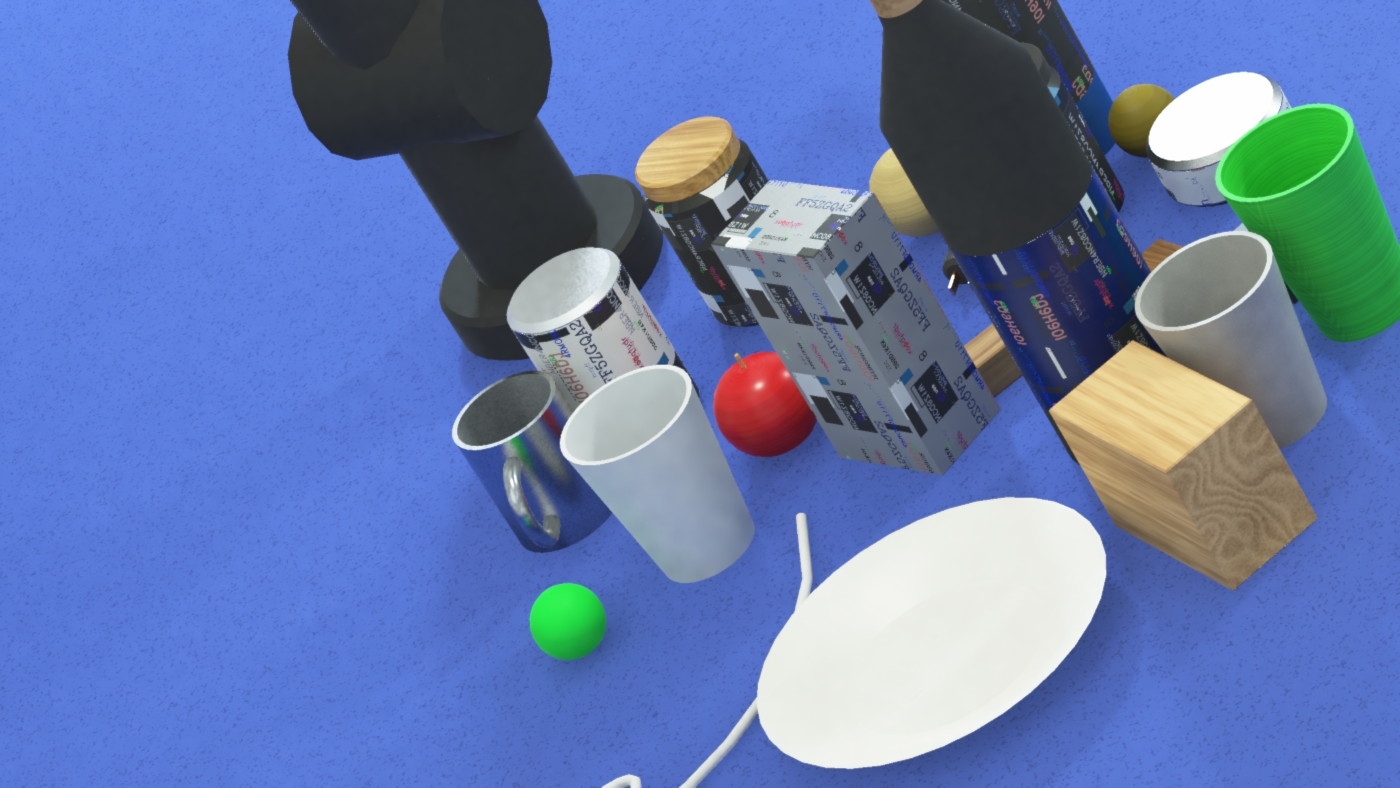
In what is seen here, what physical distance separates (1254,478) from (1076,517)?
0.418 ft

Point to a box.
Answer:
(856,326)

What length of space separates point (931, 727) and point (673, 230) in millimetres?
477

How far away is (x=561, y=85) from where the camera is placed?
12.534 feet

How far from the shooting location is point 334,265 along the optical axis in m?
3.78

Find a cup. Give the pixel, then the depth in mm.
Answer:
[1318, 217], 3103 mm

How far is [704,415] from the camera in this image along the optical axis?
10.687 ft

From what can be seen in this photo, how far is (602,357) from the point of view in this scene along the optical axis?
337.3 cm

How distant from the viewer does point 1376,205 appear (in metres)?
3.13

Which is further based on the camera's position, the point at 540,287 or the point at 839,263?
the point at 540,287

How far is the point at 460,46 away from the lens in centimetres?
345.9

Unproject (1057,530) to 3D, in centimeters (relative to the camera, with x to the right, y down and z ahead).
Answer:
(19.1, 7.3, 312.3)

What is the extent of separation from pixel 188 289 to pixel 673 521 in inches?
27.13

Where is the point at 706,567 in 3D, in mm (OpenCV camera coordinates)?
(4, 97, 3279)

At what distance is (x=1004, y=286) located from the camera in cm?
311.1

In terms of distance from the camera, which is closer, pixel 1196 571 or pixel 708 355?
pixel 1196 571

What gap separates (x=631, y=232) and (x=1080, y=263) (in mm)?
517

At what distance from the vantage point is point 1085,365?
3.13 m

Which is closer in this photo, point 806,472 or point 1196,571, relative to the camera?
point 1196,571
